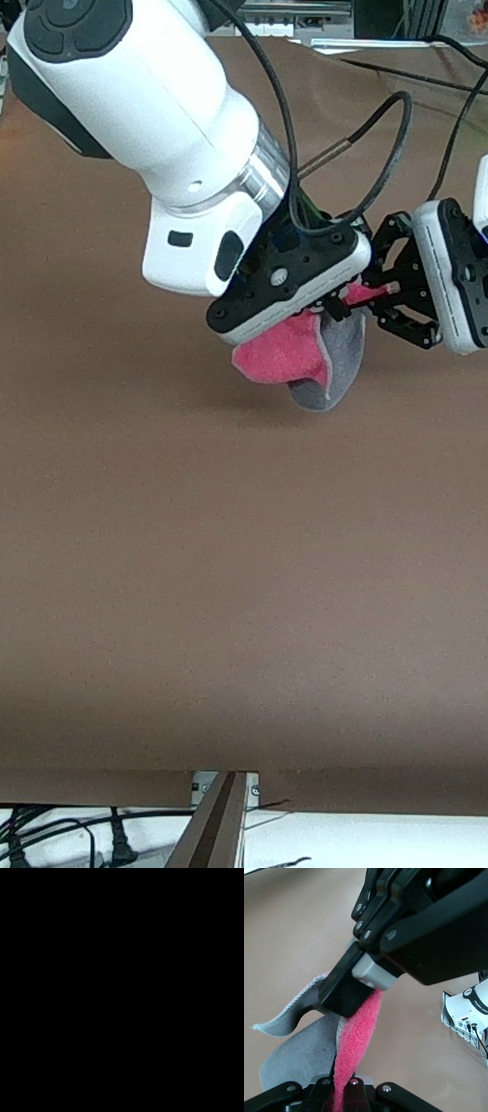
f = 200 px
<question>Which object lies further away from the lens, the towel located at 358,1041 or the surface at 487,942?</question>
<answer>towel located at 358,1041</answer>
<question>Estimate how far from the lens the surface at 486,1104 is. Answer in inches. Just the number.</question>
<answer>28.2</answer>
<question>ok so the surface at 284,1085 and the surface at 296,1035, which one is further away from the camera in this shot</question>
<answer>surface at 296,1035</answer>
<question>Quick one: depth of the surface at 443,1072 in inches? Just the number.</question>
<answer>26.9</answer>
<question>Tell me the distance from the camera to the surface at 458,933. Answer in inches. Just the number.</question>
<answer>3.0</answer>
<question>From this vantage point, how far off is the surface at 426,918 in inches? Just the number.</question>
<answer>3.2</answer>
